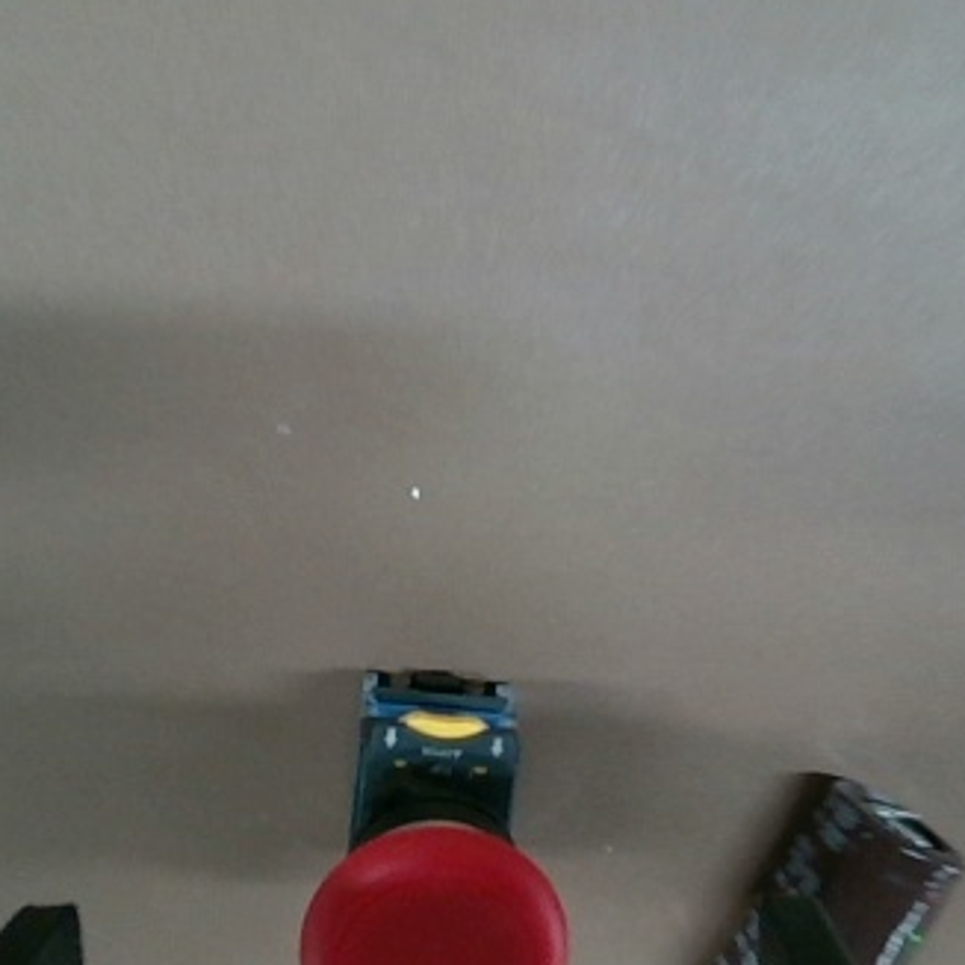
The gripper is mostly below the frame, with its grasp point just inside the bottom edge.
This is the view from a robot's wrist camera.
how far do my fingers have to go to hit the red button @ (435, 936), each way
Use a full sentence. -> The move that takes the tool tip to the red button @ (435, 936), in its own frame, is 0.001m right, 0.000m down and 0.003m back.
